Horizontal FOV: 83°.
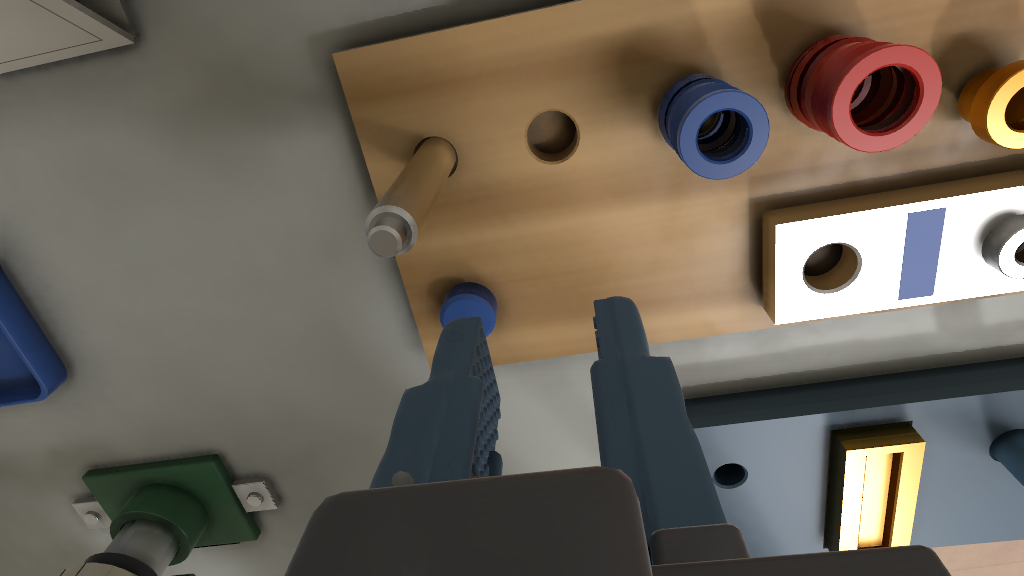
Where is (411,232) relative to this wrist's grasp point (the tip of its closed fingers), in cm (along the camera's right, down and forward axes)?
(-3.9, -3.4, 1.5)

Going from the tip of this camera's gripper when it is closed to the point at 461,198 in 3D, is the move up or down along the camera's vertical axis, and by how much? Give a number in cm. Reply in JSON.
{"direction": "up", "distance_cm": 5.6}

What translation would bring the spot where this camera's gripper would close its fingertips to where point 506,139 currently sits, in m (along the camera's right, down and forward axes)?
(-0.011, -0.079, 0.085)

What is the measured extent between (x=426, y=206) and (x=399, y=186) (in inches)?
0.42

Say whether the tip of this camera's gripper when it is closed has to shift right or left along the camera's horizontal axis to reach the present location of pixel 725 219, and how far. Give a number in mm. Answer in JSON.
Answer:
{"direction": "right", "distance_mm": 84}

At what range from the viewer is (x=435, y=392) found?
0.404ft

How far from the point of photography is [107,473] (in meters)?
0.36

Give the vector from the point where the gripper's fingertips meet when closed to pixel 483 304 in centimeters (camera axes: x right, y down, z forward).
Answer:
(-2.2, -1.0, 10.6)

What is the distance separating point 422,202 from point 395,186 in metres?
0.01

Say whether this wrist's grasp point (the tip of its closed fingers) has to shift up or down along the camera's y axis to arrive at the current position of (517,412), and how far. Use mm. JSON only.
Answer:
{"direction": "down", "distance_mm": 54}

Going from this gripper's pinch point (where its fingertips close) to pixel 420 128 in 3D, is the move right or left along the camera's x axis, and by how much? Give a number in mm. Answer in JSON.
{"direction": "left", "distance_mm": 47}

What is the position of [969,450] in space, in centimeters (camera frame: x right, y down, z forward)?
(23.5, 8.3, 29.8)

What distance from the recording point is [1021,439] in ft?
0.94

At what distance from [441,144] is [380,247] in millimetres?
88

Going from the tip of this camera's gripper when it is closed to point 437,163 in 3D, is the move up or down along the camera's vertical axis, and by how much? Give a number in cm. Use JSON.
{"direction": "up", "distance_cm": 6.4}

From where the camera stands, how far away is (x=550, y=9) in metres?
0.22

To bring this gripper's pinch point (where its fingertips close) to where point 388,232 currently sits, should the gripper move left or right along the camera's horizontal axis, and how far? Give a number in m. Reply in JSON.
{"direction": "left", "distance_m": 0.044}

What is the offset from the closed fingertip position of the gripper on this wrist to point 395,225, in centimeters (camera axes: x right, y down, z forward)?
(-4.2, -3.5, 0.9)

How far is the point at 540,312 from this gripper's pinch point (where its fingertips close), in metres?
0.12

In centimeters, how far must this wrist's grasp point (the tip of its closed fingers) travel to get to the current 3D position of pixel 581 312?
12.3
